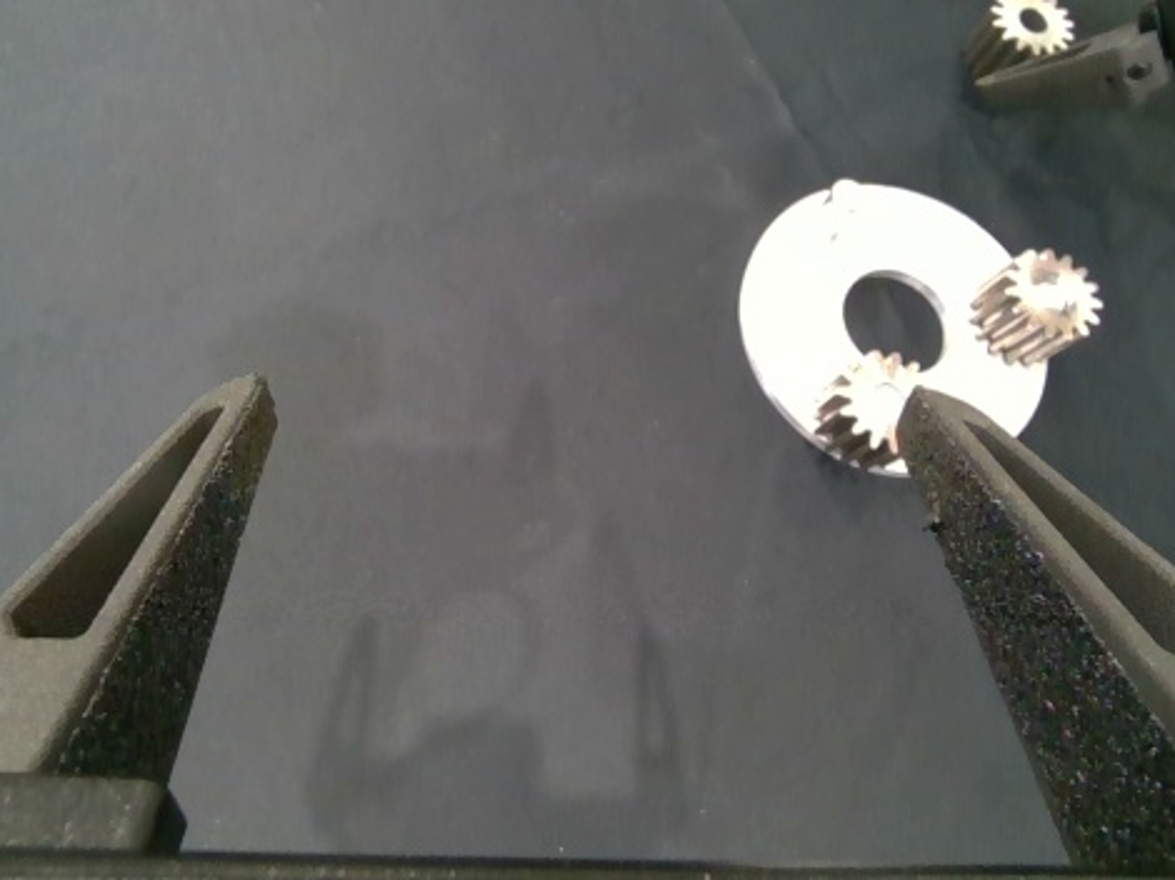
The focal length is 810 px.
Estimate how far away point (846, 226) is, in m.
0.364
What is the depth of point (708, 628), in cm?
30.8
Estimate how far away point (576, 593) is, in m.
0.307
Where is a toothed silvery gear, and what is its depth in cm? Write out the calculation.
Pixel: (1033, 306)
Opposite edges: (1004, 271), (1066, 346)
Apparent size = √((1066 − 1004)² + (346 − 271)²) = 97 px
Physical size ≈ 2.6 cm
Depth = focal length × physical size / apparent size = 810 × 2.6 / 97 = 21.7 cm
